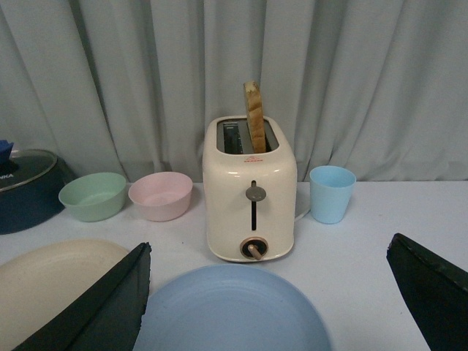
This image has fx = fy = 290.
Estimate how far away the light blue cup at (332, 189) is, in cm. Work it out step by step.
Physical size: about 10.0 cm
Edges: (332, 166), (332, 223)
Size in the image = 223 - 166 = 57 px
Depth = focal length * physical size / size in the image = 290 * 10.0 / 57 = 50.9 cm
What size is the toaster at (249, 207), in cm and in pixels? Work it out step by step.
Physical size: about 18.4 cm
Edges: (249, 136), (249, 261)
Size in the image = 261 - 136 = 125 px
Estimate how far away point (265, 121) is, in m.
0.50
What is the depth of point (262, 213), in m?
0.38
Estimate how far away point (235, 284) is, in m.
0.39
